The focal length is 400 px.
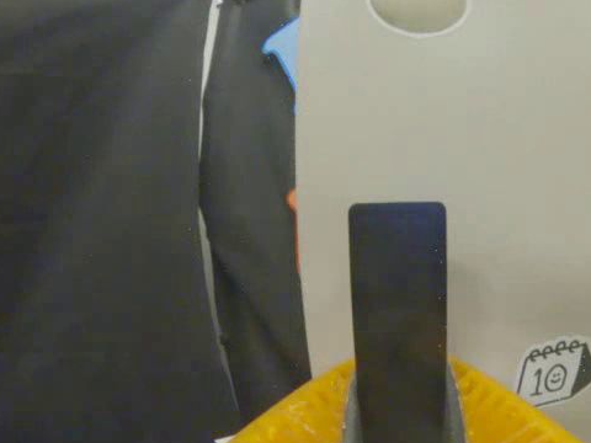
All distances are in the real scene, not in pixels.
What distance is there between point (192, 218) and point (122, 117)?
1.292 ft

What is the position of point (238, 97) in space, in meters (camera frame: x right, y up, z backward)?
(-0.192, 0.425, -1.159)

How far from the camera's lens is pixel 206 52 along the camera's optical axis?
4.051 feet

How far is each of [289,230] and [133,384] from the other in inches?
26.92

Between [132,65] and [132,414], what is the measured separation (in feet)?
3.632

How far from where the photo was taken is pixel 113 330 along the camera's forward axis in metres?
0.950

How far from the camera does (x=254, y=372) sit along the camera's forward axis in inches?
44.90

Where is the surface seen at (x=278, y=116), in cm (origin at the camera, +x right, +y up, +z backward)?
(-5.7, 33.6, -108.8)

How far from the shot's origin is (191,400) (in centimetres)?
107.4

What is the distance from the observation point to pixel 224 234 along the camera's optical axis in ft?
3.812

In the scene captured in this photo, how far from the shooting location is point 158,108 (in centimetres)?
107.5

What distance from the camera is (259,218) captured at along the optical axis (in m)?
1.109

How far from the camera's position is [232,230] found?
1.150 meters

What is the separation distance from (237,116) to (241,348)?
0.798 metres
